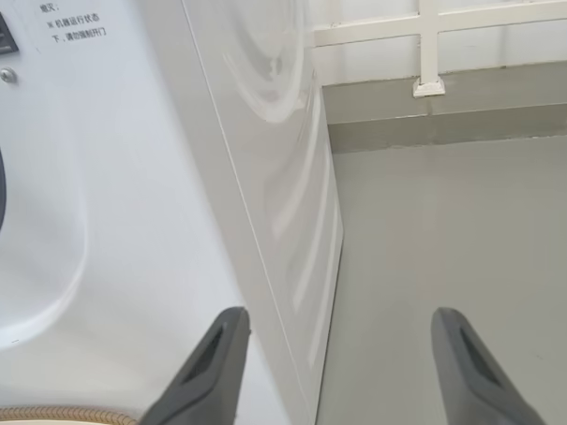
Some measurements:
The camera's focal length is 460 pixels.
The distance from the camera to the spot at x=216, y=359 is 0.088 meters.
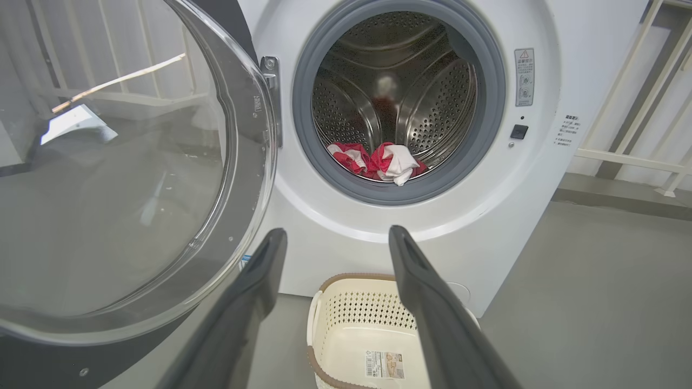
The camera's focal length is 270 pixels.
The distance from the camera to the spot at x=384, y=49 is 0.663 meters.
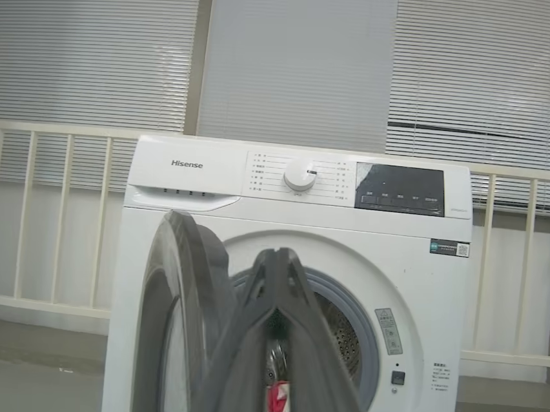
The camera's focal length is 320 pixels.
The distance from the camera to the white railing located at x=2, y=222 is 1.449 meters.
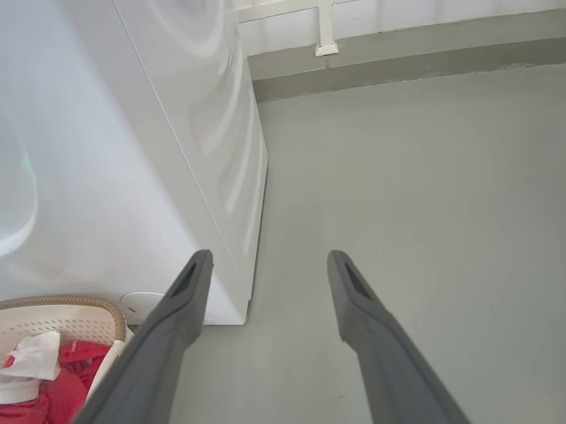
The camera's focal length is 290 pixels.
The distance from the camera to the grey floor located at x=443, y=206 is 0.576 meters.
